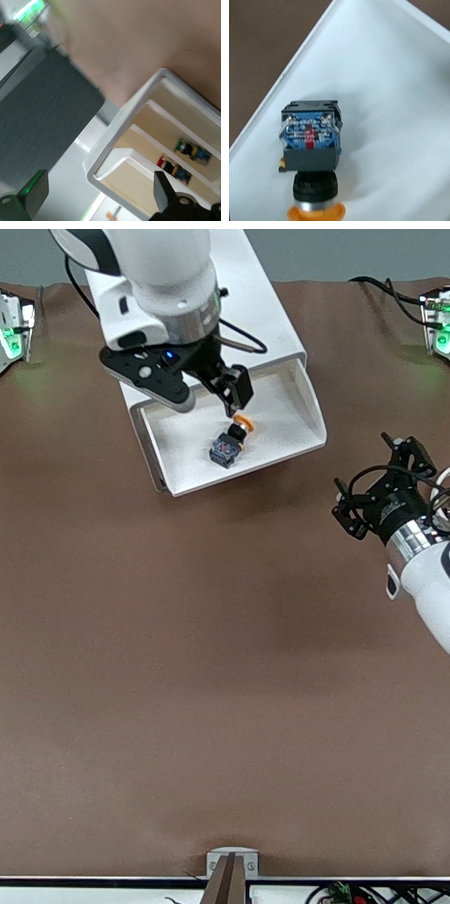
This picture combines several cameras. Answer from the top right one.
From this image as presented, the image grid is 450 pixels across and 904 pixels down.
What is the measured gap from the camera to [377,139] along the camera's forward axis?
28.9 centimetres

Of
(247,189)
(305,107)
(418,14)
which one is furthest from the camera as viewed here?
(247,189)

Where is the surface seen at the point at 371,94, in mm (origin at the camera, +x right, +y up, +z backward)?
(24, 12, -275)

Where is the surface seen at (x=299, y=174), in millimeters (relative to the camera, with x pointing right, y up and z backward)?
(-28, -45, -277)

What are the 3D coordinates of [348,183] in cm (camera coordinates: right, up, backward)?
(0.8, -5.8, -30.6)

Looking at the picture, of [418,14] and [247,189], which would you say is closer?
[418,14]

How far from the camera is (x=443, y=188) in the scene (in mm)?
290

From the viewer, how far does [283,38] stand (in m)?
0.46

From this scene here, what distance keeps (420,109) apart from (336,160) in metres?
0.07

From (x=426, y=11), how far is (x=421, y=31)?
0.707 feet

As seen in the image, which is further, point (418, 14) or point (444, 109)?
point (444, 109)

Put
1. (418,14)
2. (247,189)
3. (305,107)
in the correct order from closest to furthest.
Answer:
(418,14) < (305,107) < (247,189)

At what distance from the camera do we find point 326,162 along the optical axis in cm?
26.3

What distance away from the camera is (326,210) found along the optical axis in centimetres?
27.7

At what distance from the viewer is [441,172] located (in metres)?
0.29

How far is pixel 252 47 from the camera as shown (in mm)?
467

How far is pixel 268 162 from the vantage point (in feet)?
1.00

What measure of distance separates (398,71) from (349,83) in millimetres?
37

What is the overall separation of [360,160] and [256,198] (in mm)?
91

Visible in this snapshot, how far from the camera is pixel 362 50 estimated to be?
262mm

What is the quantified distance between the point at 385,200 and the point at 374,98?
0.09m

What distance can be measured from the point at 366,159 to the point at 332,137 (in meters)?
0.05
